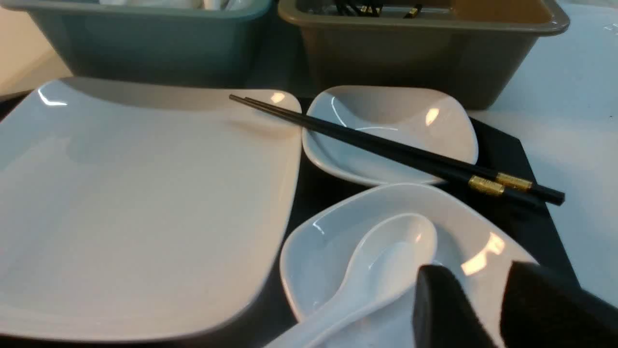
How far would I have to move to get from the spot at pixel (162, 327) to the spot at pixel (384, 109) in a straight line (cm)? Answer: 24.2 centimeters
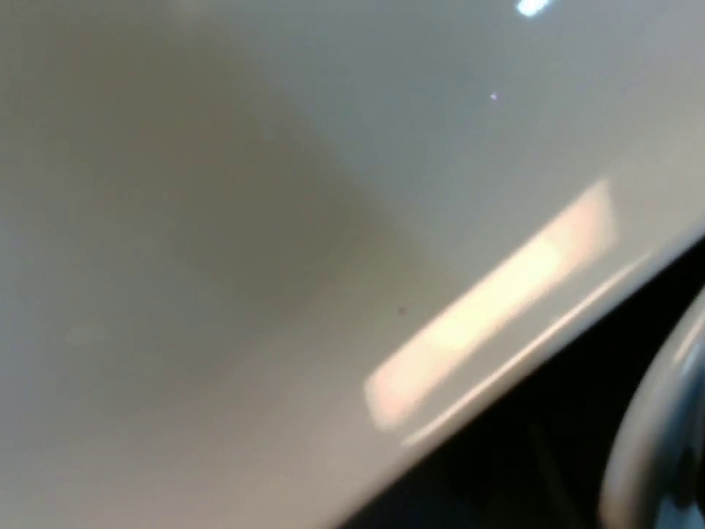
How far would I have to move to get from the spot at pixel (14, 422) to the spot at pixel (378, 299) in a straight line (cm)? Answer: 5.7 centimeters
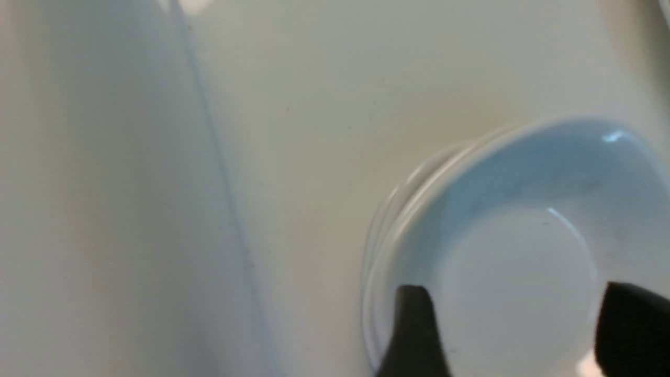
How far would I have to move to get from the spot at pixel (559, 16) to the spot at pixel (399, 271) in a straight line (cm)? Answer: 14.1 centimeters
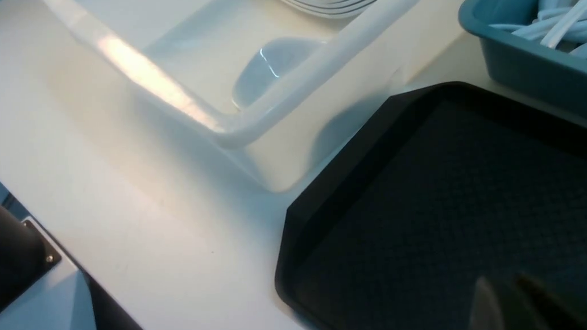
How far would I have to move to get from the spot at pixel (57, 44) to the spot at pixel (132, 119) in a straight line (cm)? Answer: 24.1 centimeters
